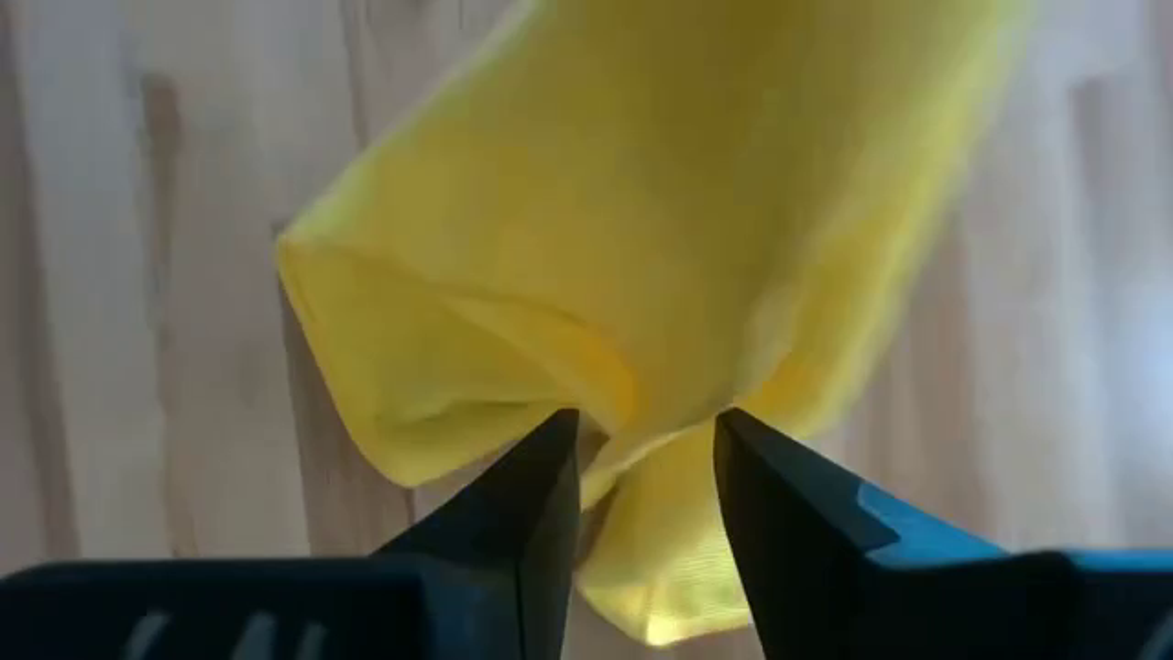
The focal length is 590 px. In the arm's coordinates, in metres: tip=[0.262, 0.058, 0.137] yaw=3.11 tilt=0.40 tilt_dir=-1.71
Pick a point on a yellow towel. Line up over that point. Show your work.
Yellow towel: pixel (620, 244)
Spot straight below the gripper: (606, 390)
Offset right in the picture ≈ 0.006 m
Offset up in the picture ≈ 0.059 m
Picture right, in the arm's axes = (cos(yaw), sin(yaw)) = (cos(3.11), sin(3.11)) = (-1.000, 0.032)
Picture up, in the arm's axes = (-sin(yaw), cos(yaw)) = (-0.032, -1.000)
Move = offset right × picture right + offset up × picture up = 0.006 × (-1.000, 0.032) + 0.059 × (-0.032, -1.000) = (-0.008, -0.059) m
Goal = tip + move = (0.262, 0.058) + (-0.008, -0.059) = (0.254, -0.001) m
Length of the move = √((-0.008)² + (-0.059)²) = 0.060 m
Lined up before the move (within 0.02 m)? 0.060 ≥ 0.02, so no
